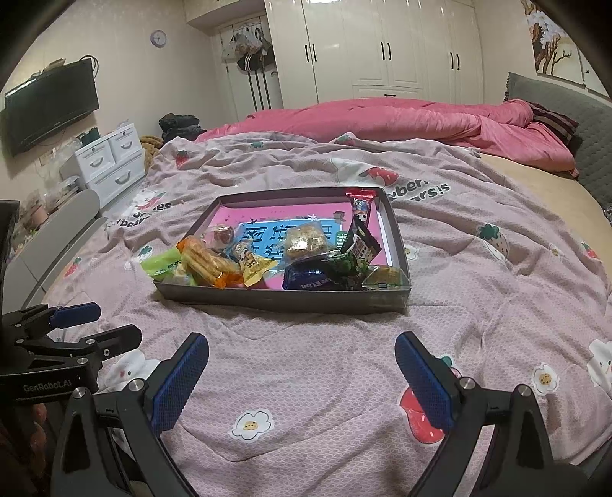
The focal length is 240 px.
Report the point-to-point distance between the spot at pixel x=373, y=307 and the spot at pixel x=173, y=166. Use cm.
Answer:
about 78.1 centimetres
Determine whether the dark blue packet at pixel x=310, y=280 is positioned at a distance of less than 10 centimetres from the camera.
Answer:
no
Between the shallow dark tray at pixel x=275, y=299 and the pink duvet at pixel x=401, y=118, which is nearer the lens?
Answer:
the shallow dark tray
Depth check: which is nearer the camera, the spot at pixel x=427, y=170 or the spot at pixel x=386, y=104?
Answer:
the spot at pixel x=427, y=170
distance from camera to the spot at pixel x=210, y=388 in cm?
Answer:
about 18.7 centimetres
What's the spatial distance between the pink duvet at pixel x=401, y=118 and the dark blue packet at pixel x=310, y=280 in cm?
Answer:
about 74.3 centimetres
